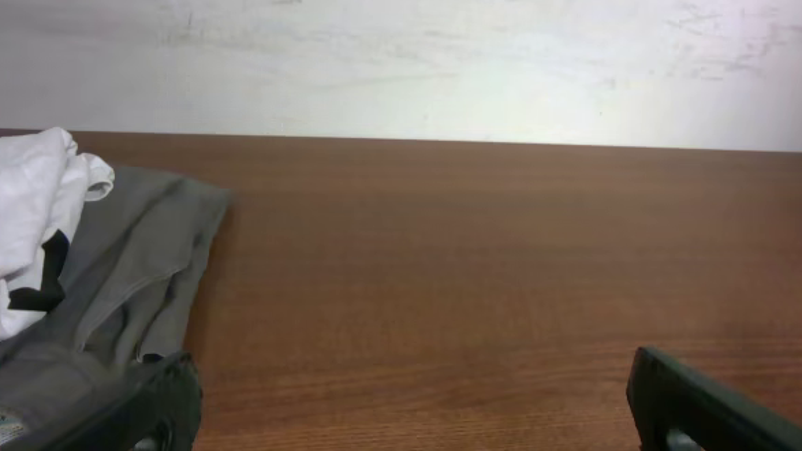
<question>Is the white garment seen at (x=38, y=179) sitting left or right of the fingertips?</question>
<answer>left</answer>
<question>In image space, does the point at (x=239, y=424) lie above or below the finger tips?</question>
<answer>below</answer>
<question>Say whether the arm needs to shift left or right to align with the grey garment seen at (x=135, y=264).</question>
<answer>left</answer>
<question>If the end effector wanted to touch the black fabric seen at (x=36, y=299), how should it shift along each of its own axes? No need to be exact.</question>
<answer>left: 21 cm, down: 8 cm, forward: 13 cm</answer>
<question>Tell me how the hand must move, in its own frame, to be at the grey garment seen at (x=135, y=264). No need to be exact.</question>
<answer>left: 19 cm, down: 9 cm, forward: 18 cm</answer>
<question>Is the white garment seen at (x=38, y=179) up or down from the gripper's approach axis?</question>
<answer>down</answer>
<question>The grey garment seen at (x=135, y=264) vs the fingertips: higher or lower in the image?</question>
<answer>higher</answer>
